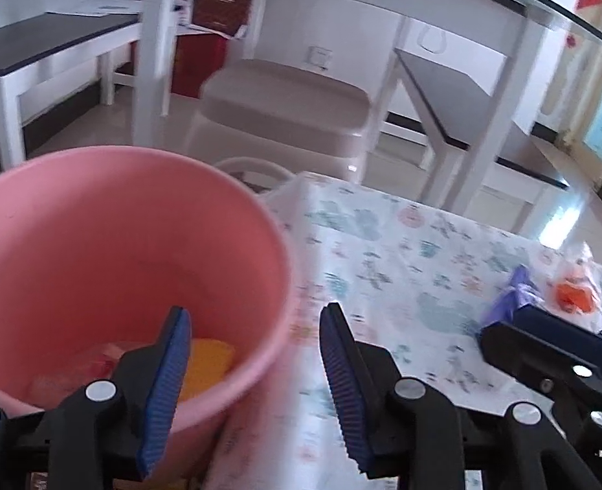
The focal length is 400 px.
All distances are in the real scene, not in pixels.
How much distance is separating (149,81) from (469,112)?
2.418 feet

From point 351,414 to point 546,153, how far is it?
3.19m

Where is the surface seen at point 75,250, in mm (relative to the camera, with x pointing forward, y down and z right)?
(291, 7, -184)

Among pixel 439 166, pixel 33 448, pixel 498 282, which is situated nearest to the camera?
pixel 33 448

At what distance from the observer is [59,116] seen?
46.51 inches

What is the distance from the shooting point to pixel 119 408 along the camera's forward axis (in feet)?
0.23

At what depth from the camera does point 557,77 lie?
2.54 metres

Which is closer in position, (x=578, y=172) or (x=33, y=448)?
(x=33, y=448)

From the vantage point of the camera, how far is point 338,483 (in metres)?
0.17

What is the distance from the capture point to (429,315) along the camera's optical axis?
286mm

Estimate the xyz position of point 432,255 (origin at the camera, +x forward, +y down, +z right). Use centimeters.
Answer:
(34.3, 1.0, 11.7)

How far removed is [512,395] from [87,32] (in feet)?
3.37

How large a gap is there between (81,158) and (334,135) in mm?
362

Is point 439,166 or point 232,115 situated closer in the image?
point 232,115

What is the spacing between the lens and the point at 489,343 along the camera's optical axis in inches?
5.74

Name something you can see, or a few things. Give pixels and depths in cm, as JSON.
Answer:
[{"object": "counter", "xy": [397, 268], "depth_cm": 31.7}, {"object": "purple wrapper", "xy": [511, 301], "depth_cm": 28.3}, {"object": "orange scrap", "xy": [575, 294], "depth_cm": 31.4}, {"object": "pink basin", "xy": [2, 229], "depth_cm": 22.5}]

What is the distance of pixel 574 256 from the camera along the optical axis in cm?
33.6

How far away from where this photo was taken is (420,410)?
7.4 cm
